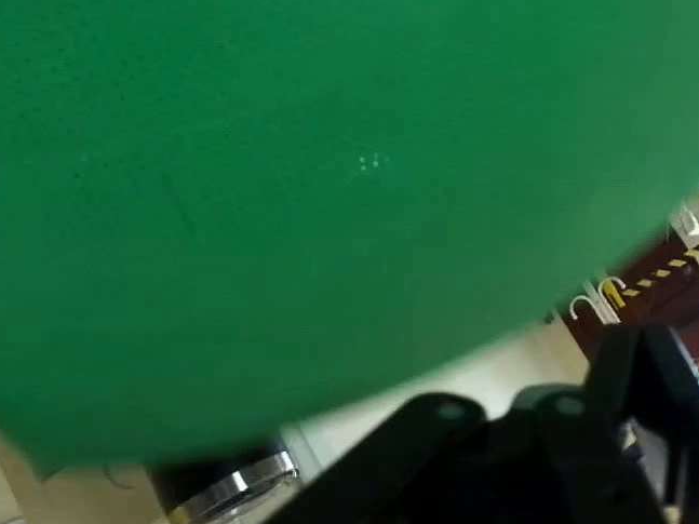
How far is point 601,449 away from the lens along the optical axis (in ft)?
0.346

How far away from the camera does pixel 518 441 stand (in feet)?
0.375

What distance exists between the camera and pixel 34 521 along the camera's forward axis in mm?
753

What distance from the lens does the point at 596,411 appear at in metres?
0.121
